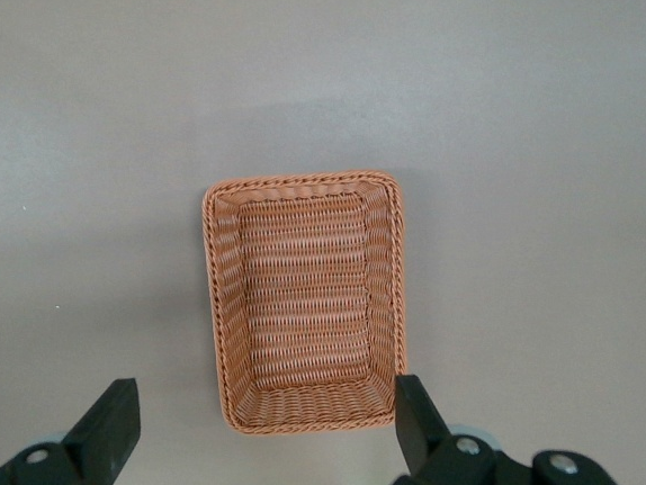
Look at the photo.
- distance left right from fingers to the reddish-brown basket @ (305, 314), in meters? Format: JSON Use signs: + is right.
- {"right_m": 0.027}
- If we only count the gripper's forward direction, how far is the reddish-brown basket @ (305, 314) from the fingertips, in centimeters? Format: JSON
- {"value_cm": 43.2}
